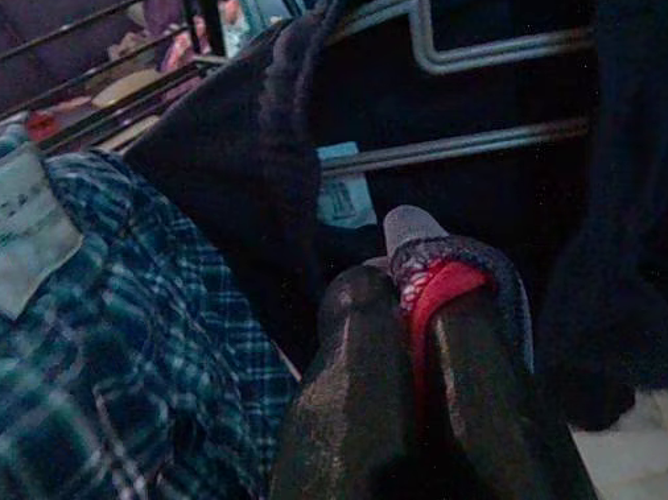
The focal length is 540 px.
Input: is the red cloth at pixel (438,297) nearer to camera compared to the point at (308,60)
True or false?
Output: true
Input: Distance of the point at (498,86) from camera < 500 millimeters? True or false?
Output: true
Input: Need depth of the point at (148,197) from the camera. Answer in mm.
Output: It's roughly 232 millimeters from the lens.
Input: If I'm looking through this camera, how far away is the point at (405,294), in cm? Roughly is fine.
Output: 8 centimeters from the camera.
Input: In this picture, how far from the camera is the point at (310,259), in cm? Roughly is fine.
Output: It's roughly 24 centimeters from the lens.
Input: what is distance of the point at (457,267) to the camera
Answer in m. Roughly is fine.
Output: Somewhere near 0.08 meters.
